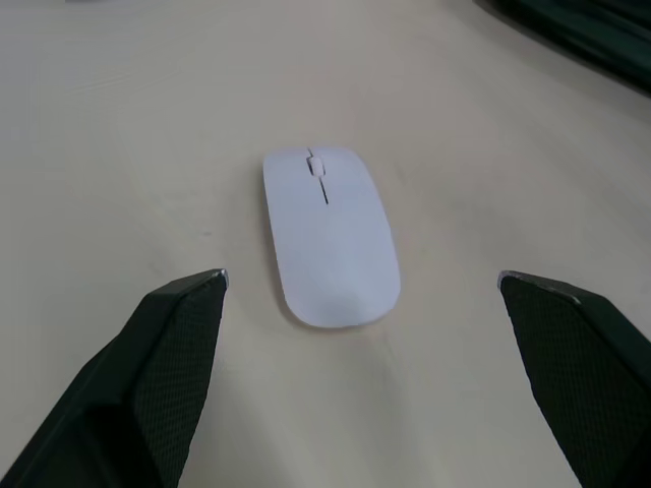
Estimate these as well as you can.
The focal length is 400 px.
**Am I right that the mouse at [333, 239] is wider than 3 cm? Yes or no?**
yes

